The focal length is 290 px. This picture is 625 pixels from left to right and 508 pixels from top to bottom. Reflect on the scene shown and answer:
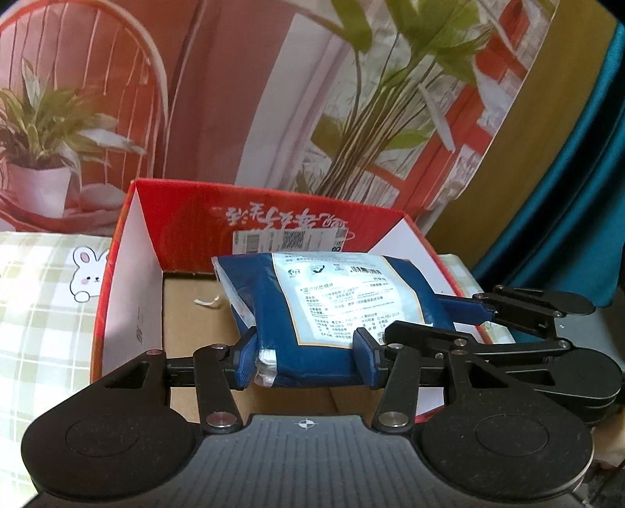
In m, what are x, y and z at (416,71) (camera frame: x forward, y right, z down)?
(0.320, 0.154, -0.266)

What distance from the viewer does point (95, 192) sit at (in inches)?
13.06

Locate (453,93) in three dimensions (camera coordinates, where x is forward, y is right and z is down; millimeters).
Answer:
(346, 223, -257)

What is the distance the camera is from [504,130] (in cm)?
41.2

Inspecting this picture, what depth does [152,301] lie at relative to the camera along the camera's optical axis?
0.767ft

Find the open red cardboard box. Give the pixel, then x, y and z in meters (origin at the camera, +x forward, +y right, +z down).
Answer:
(274, 219), at (0.284, -0.032, -0.043)

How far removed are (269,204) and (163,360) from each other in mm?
205

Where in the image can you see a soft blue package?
(313, 313)

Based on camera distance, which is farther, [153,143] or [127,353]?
[153,143]

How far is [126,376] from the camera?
74 mm

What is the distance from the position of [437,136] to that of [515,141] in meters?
0.209

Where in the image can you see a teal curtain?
(578, 195)

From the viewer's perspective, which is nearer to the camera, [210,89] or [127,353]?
[127,353]

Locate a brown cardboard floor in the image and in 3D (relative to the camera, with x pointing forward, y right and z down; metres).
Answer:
[195,313], at (0.279, -0.112, 0.051)

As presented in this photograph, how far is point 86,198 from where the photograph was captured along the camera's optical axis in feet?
1.086

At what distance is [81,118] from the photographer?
250 mm

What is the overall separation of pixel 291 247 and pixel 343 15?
29.0 cm

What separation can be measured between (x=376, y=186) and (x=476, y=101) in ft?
0.762

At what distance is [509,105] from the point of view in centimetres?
34.9

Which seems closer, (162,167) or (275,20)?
(275,20)

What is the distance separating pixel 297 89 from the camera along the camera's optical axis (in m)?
0.324
